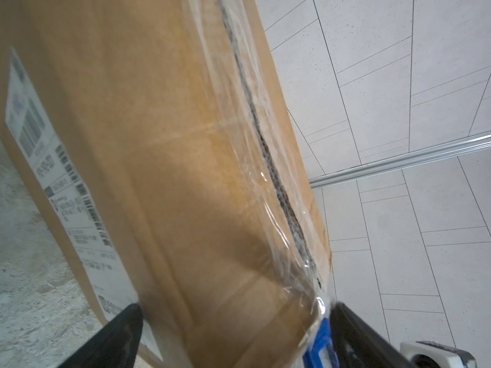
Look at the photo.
From the end effector fingertips to the box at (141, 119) it is 0.084 metres.
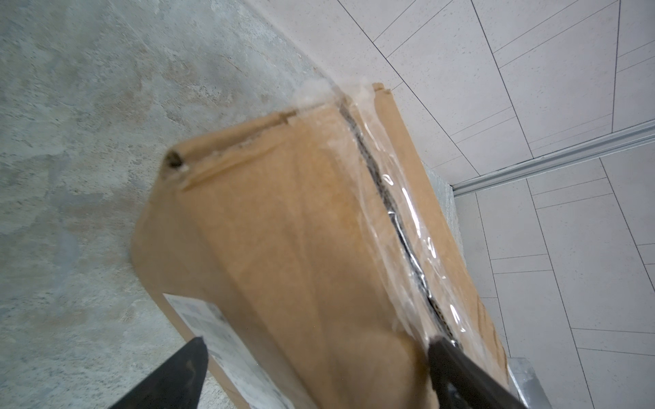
From the end effector fingertips to the box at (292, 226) it is 0.056 metres.
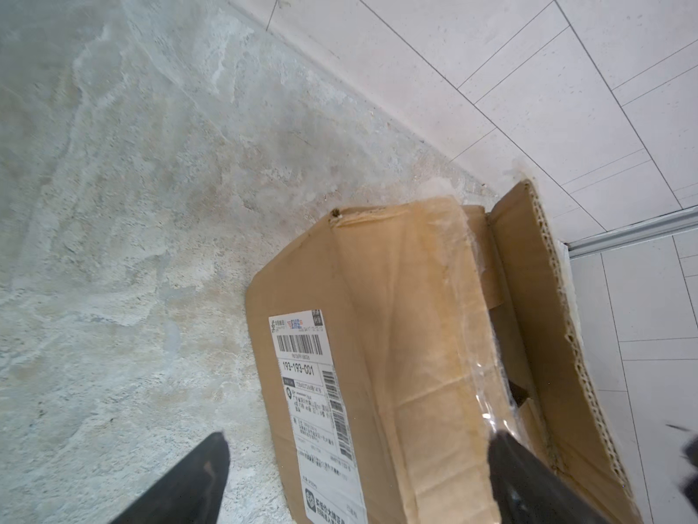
From the end effector fingertips to the box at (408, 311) it is 0.054 metres.
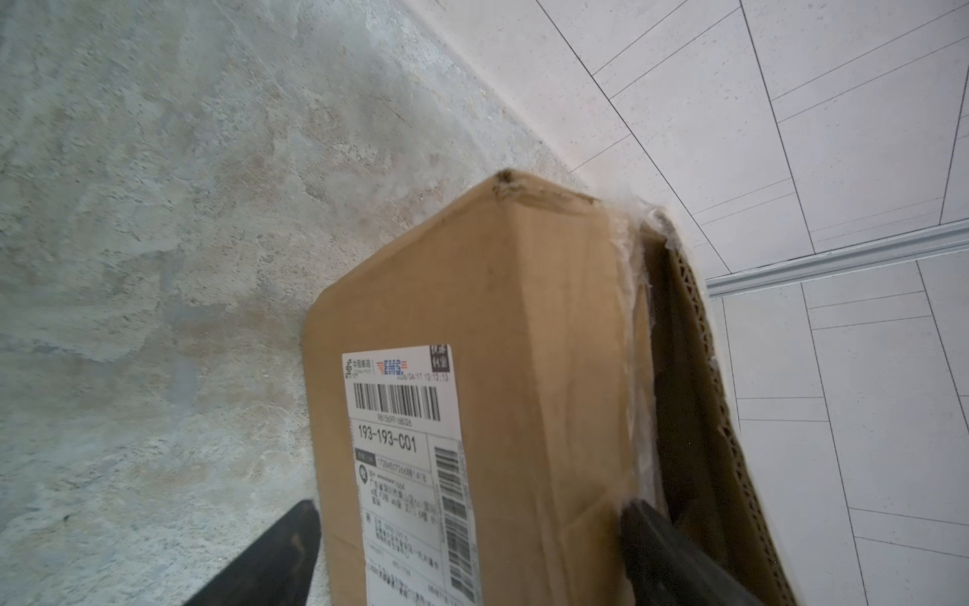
From the end effector fingertips to the box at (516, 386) it is 0.042 metres.
